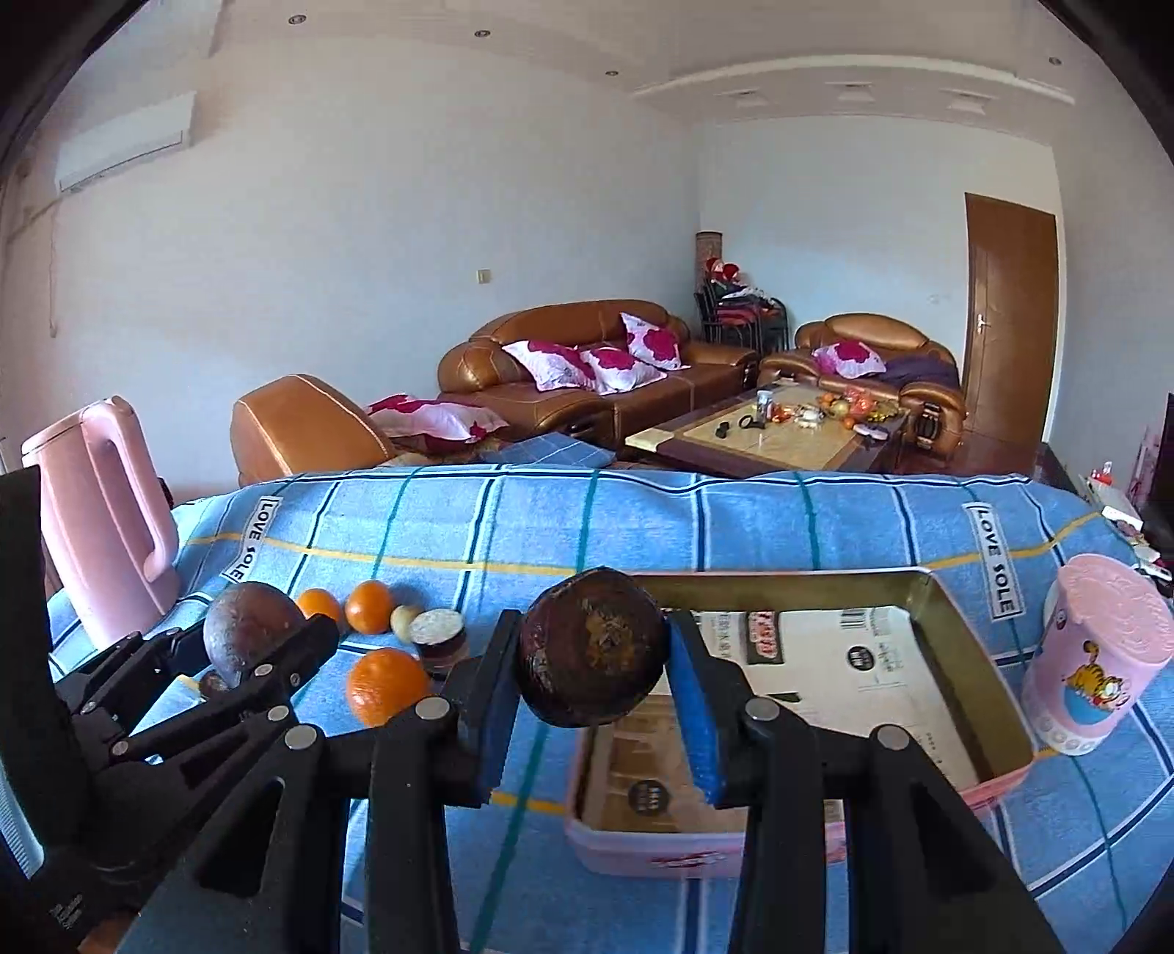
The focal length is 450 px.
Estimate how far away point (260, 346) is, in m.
1.63
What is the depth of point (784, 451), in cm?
134.4
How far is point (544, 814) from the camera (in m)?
0.16
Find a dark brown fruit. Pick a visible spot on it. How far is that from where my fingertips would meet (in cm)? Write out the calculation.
Where the fingertips would meet: pixel (595, 629), depth: about 12.9 cm
Dark brown fruit: pixel (593, 649), depth: about 10.0 cm
Ahead = object depth - fingertip depth = 10.0 - 12.9 = -2.9 cm
Right of the fingertips: about -0.1 cm
Down from the fingertips: about -0.3 cm
Total distance = sqrt(ahead^2 + right^2 + down^2) = sqrt((-2.9)^2 + (-0.1)^2 + (-0.3)^2) = 2.9 cm
